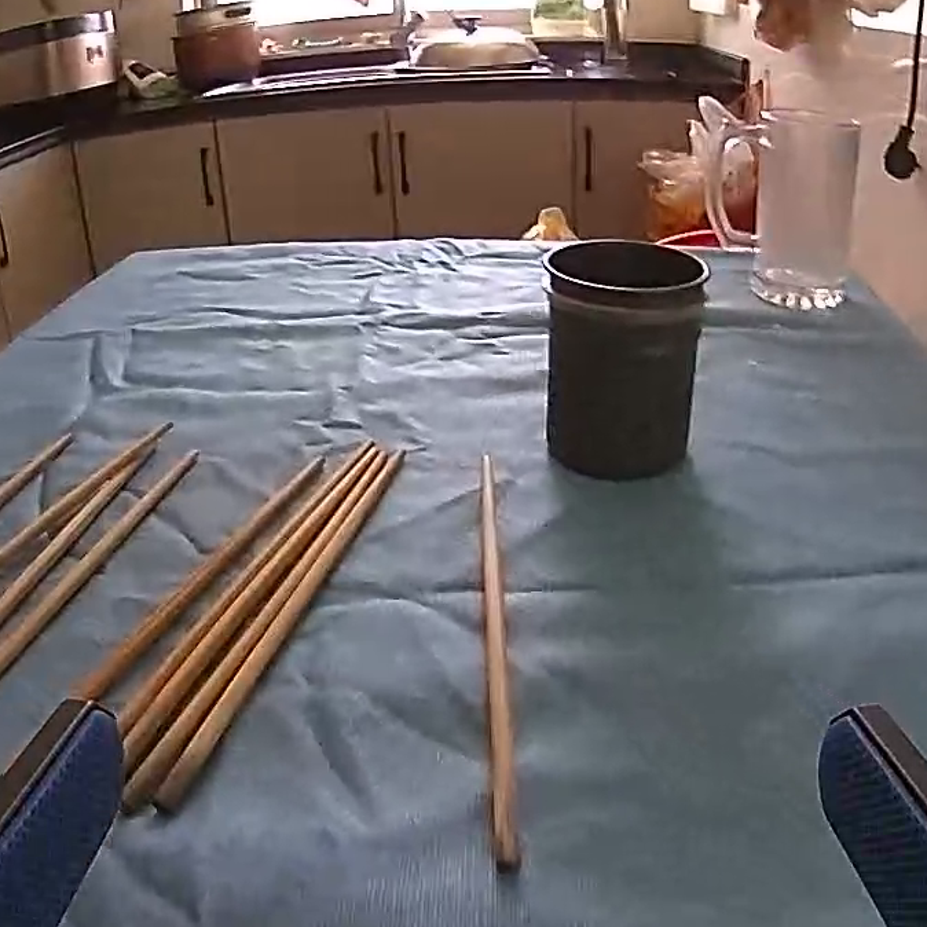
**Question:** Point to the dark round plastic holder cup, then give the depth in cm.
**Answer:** (622,362), 38.1 centimetres

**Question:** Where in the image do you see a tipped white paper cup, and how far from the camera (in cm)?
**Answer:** not in view

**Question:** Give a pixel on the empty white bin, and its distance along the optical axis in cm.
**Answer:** not in the image

